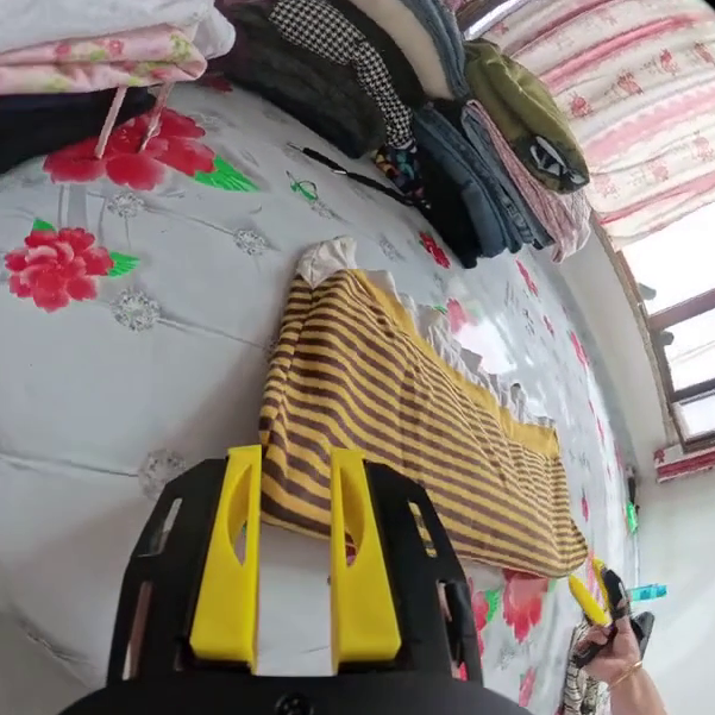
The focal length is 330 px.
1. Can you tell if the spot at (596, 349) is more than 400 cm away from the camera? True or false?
False
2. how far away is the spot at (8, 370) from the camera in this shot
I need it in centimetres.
15.9
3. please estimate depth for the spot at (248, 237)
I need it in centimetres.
38.8
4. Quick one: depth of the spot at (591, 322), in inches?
82.5
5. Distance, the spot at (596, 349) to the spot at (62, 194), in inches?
109.1
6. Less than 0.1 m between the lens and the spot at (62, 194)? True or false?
False
